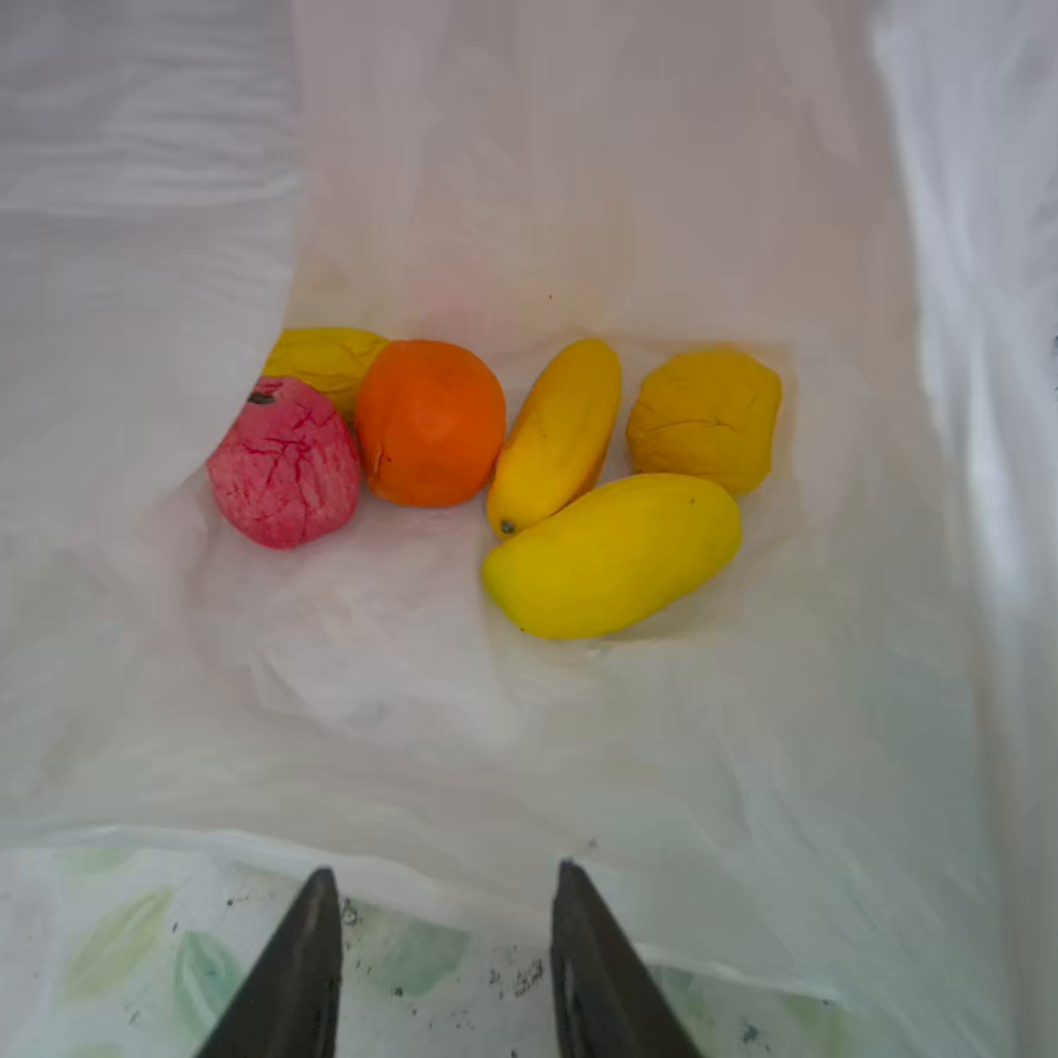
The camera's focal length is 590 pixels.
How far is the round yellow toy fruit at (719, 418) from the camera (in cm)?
26.3
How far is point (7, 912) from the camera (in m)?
0.194
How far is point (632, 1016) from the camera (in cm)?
6.3
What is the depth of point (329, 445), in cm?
25.5
